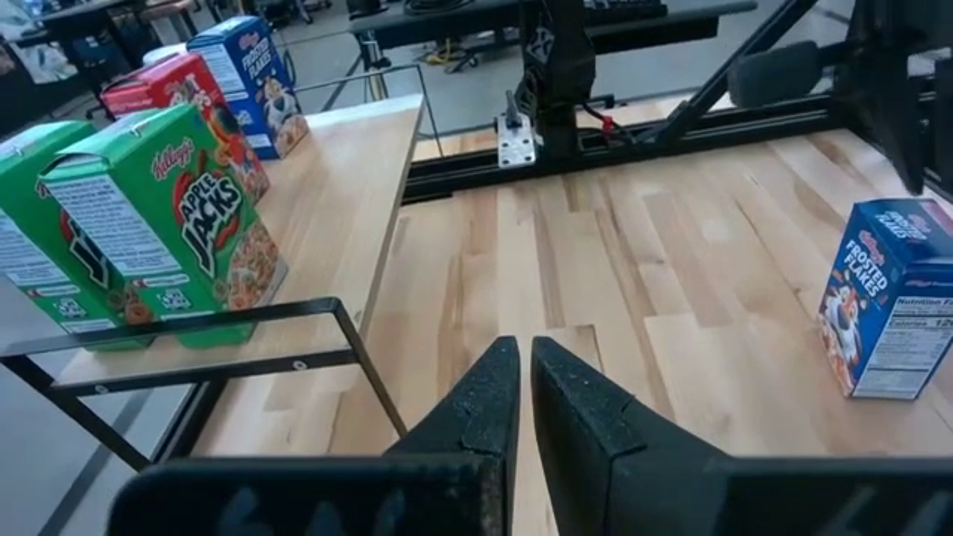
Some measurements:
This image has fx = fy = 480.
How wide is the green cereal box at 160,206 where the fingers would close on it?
79 millimeters
